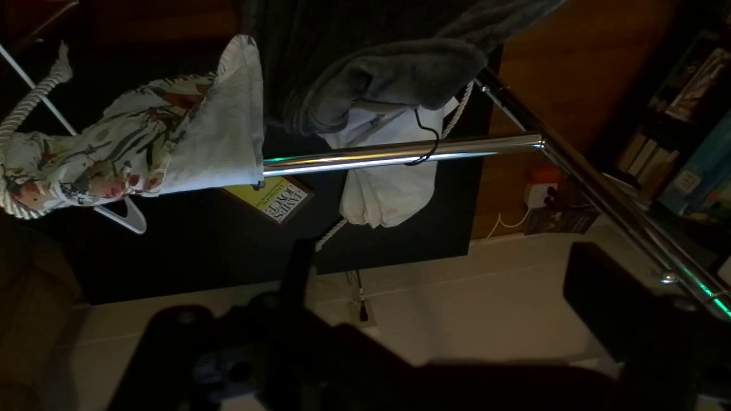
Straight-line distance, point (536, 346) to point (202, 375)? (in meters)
1.46 m
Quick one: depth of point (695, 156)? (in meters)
1.31 m
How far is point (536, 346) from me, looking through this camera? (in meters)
1.40 m
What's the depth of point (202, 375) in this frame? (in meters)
0.09 m
